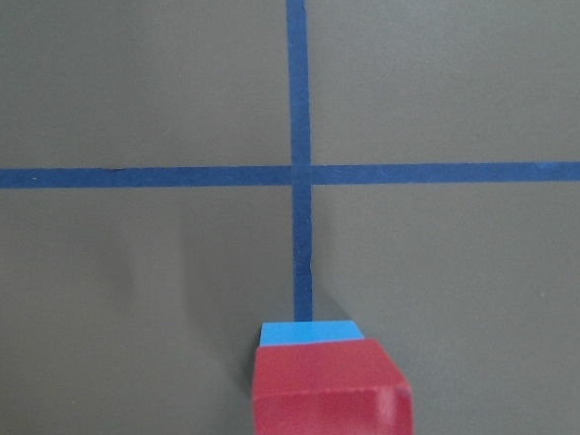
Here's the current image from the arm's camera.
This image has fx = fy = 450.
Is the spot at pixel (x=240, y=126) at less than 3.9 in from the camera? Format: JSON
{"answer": false}

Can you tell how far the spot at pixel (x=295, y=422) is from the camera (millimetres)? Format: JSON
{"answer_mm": 150}

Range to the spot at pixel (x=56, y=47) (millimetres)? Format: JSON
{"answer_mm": 231}

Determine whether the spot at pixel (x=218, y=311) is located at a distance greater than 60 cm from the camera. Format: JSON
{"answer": false}

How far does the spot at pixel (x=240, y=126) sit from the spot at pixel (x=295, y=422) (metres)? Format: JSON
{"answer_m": 0.146}

